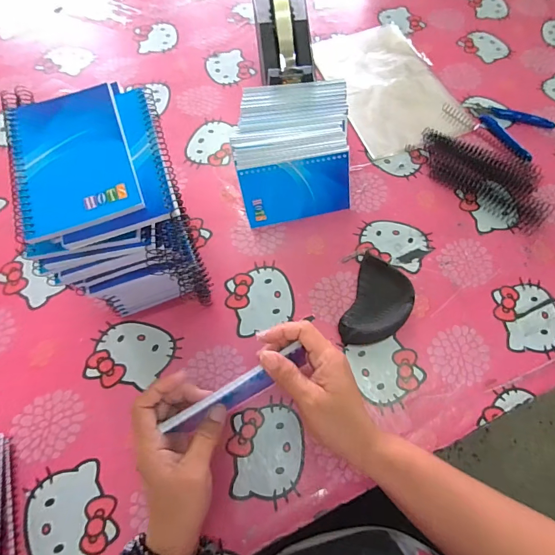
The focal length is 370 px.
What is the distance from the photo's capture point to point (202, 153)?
525mm

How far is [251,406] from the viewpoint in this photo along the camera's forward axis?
0.391 m

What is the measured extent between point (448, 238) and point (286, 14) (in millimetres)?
359

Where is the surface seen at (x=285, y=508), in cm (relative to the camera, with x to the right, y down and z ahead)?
(1.1, 21.2, 35.5)

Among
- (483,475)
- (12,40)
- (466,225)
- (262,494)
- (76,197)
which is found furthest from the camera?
(483,475)

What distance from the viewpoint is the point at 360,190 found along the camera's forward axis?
47.8 cm

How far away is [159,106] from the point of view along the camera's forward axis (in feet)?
1.886

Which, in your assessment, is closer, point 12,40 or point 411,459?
point 411,459

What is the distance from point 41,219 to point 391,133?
0.436 metres

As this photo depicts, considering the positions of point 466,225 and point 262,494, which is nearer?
point 262,494

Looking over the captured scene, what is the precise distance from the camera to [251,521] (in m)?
0.354

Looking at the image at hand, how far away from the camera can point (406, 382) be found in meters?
0.383

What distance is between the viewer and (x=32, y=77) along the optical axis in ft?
2.002

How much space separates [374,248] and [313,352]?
0.187 meters

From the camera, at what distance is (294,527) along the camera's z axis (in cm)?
35.0

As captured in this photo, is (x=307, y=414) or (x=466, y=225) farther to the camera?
(x=466, y=225)

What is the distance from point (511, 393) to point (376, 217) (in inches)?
9.79

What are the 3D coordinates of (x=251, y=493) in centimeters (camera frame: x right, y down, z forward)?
(-2.0, 20.0, 36.3)

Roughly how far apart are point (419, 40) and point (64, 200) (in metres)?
0.614

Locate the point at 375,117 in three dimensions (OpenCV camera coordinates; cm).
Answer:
(14.8, -23.9, 52.1)

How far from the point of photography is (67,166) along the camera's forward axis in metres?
0.298

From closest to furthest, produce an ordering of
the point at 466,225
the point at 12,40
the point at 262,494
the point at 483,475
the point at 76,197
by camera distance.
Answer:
the point at 76,197
the point at 262,494
the point at 466,225
the point at 12,40
the point at 483,475

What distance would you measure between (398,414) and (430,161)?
1.077 feet
